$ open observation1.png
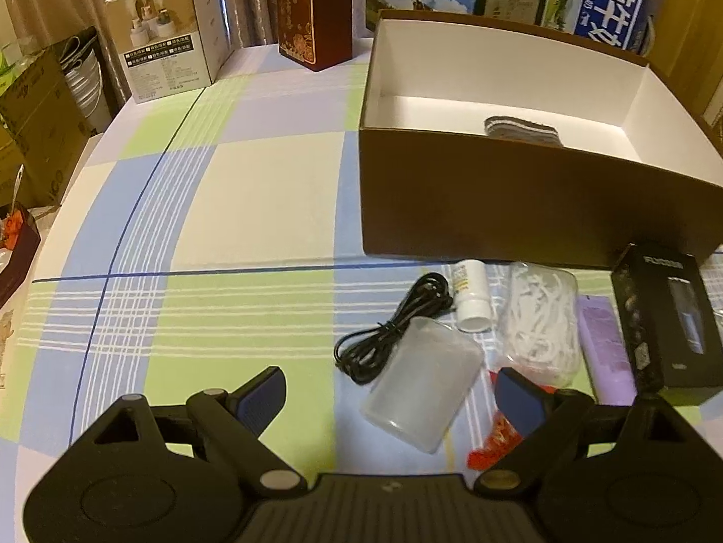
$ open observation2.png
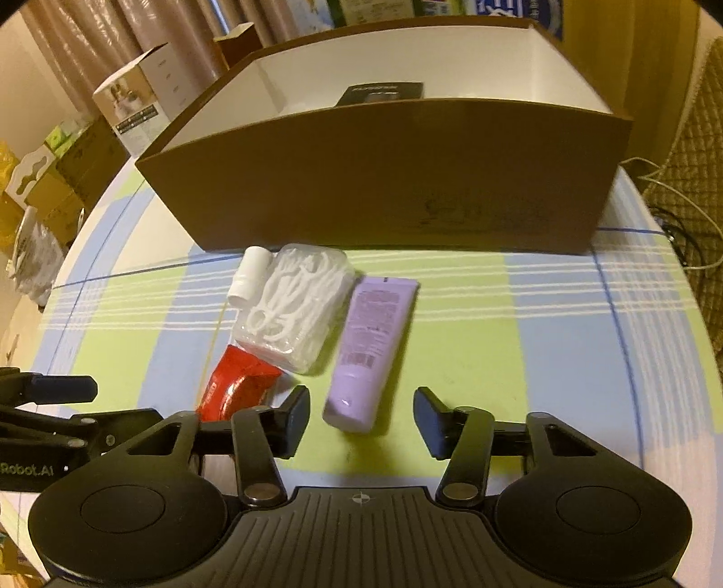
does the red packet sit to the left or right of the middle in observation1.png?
right
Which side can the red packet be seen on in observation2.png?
left
